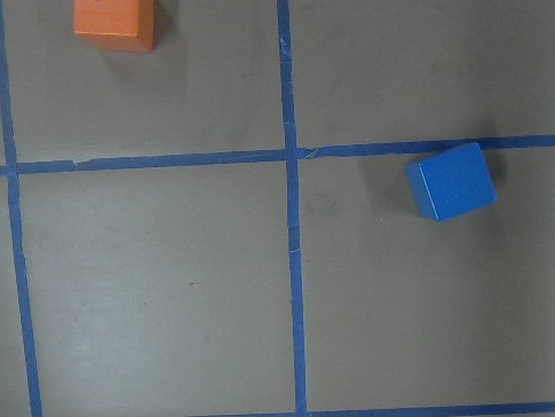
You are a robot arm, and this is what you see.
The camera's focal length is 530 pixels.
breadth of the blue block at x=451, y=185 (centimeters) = 6
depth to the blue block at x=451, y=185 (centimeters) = 41
